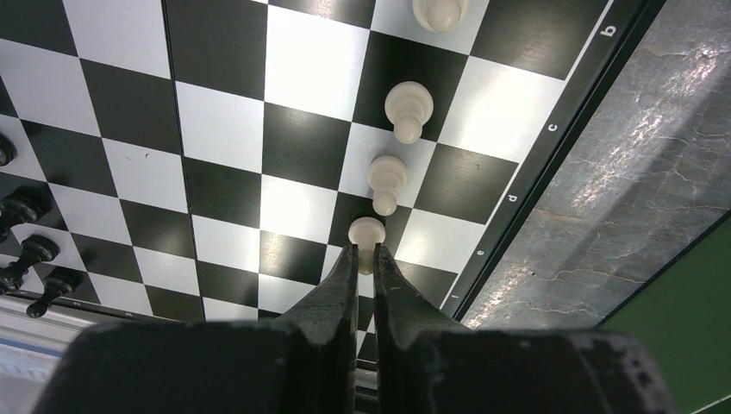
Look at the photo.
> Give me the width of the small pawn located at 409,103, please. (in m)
0.015 m
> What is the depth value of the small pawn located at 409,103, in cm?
11.8 cm
